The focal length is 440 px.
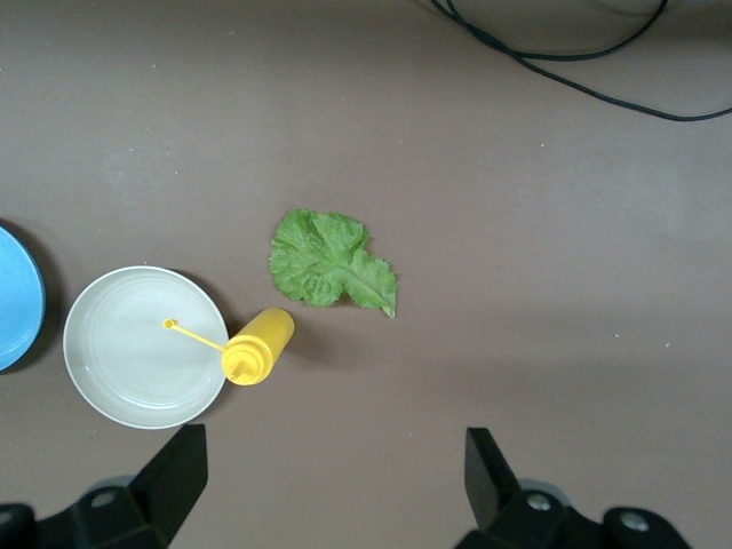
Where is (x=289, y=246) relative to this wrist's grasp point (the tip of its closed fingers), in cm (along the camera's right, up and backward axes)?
(-8.3, 9.6, -36.4)

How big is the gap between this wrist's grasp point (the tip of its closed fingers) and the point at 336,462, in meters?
0.440

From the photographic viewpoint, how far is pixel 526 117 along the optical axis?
50.9 cm

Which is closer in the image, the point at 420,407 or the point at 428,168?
the point at 428,168

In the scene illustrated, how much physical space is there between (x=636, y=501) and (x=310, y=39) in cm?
69.9

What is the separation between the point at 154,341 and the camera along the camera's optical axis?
0.543 meters

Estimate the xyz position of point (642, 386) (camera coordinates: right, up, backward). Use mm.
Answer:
(341, -136, -547)

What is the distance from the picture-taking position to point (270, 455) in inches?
22.26

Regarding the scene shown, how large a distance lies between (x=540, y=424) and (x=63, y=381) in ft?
1.987

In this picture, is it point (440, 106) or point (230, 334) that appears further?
point (230, 334)

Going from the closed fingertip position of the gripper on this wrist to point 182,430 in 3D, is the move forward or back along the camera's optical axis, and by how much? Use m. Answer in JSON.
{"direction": "back", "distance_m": 0.022}

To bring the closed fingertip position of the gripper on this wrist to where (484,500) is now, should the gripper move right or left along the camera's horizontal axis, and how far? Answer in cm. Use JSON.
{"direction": "right", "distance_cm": 4.3}

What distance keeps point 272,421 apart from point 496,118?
458 millimetres

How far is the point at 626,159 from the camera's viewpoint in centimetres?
51.3

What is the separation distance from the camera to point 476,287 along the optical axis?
0.534 metres

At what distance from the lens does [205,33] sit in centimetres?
50.1

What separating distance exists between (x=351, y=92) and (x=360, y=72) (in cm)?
2.4

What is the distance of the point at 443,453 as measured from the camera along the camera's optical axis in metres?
0.561

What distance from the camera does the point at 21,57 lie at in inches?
19.98

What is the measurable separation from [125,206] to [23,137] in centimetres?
14.2

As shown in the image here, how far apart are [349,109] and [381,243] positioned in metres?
0.159

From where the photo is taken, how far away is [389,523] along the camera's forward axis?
1.886ft

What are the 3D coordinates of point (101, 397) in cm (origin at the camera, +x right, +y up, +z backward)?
(-32.9, -14.9, -54.0)

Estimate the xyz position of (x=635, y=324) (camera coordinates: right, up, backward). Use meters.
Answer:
(0.326, -0.058, -0.537)
